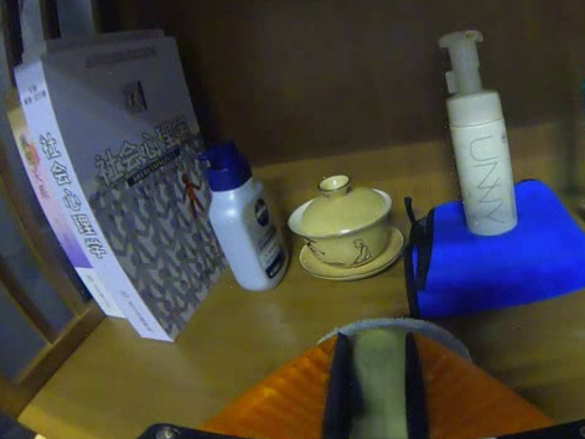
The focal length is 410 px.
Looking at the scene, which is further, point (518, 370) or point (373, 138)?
point (373, 138)

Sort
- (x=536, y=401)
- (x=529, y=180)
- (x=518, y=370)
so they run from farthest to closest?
(x=529, y=180), (x=518, y=370), (x=536, y=401)

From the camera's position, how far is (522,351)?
0.203 metres

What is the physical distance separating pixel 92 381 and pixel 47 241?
0.440ft

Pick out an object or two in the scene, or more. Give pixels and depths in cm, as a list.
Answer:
- white pump bottle (479, 150): 27.5 cm
- wooden back panel (363, 13): 31.7 cm
- blue cloth (524, 269): 24.2 cm
- pale lidded cup (345, 218): 29.4 cm

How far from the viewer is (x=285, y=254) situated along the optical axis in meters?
0.360

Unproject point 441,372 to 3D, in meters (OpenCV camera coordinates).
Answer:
(0.041, 0.053, 0.107)

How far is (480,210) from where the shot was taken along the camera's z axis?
0.297 metres

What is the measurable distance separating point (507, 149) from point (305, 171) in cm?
20.2

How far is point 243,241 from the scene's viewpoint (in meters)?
0.309

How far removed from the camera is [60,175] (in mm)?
235

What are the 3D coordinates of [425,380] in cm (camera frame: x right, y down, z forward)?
(3.5, 5.4, 10.4)

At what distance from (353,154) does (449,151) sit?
94mm

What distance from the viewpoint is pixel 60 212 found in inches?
11.48

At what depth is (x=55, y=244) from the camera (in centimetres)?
31.0

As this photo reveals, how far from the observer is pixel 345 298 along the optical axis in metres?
0.305

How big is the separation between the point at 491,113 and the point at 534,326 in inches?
6.97

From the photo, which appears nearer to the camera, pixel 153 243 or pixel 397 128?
pixel 153 243
